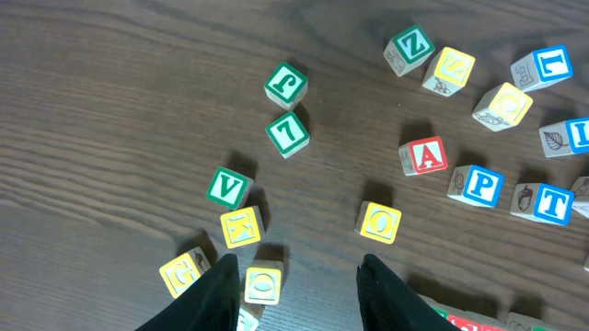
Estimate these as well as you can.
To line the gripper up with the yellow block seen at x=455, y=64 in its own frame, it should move 14.3cm right and 3.6cm up.
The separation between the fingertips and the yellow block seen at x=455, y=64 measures 25.7cm.
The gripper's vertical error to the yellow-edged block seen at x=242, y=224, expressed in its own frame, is 8.8cm down.
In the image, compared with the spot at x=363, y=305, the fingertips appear higher.
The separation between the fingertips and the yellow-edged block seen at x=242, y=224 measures 17.2cm.
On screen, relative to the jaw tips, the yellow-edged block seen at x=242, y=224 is higher.
